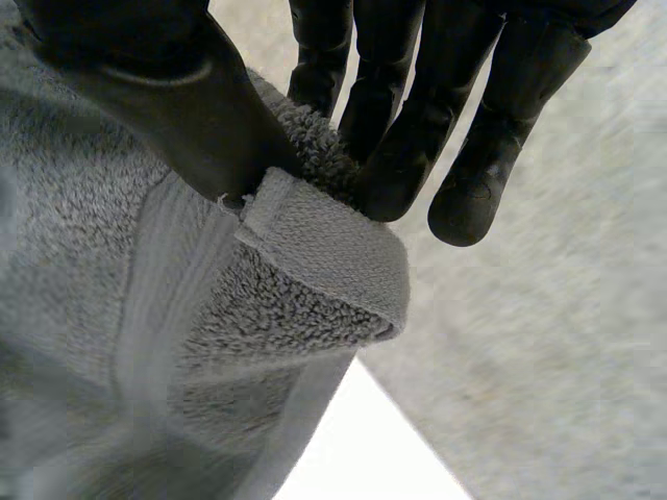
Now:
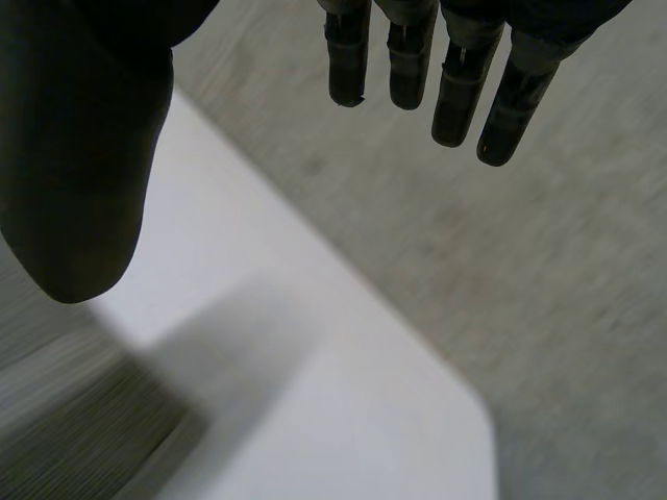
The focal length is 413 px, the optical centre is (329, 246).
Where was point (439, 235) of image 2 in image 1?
[474, 386]
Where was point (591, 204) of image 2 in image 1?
[610, 376]
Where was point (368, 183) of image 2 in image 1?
[413, 334]
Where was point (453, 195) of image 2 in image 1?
[487, 353]
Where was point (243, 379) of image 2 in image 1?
out of view
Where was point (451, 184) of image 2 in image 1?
[486, 344]
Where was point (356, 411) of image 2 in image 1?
out of view
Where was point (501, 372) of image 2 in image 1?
out of view
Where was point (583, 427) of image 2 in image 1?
out of view
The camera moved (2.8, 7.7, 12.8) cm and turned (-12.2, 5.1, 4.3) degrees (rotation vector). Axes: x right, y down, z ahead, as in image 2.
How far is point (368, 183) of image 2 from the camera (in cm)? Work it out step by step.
Match in image 1: (413, 334)
Lens distortion: small
Without the rotation = (413, 334) rotated by (12.2, -5.1, -4.3) degrees = (377, 239)
Shift in y = 239 - 183 = 56 px
Pixels from centre = 239 - 246 = -7 px
Depth = (focal length * move down - pixels from centre * move ahead) / shift = (413 * 7.7 - (-7) * 12.8) / 56 = (3180.1 - (-89.6)) / 56 = 3269.7 / 56 = 58.4 cm
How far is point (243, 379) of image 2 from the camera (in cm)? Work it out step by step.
Match in image 1: out of view, so can't triangulate
Depth ≈ 32.8 cm
